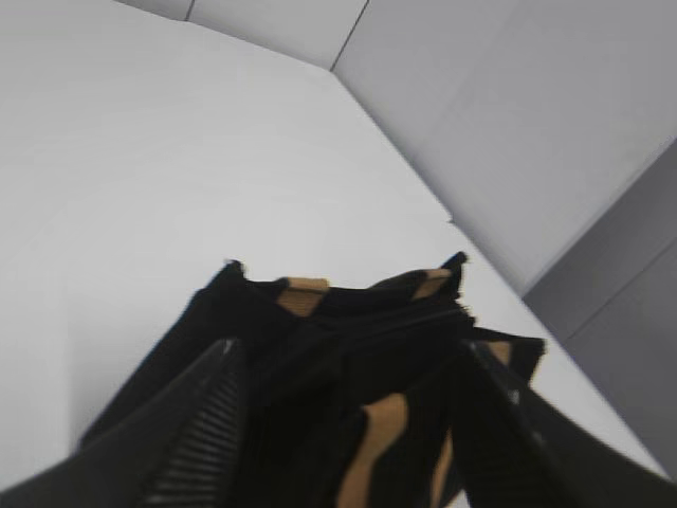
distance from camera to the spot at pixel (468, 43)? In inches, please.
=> 32.1in
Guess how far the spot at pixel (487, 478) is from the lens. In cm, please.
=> 9.5cm
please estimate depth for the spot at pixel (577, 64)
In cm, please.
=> 66.6cm
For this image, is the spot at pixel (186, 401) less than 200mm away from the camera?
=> Yes
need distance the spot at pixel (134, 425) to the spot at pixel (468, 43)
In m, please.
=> 0.839m
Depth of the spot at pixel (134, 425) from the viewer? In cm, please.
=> 8.0cm
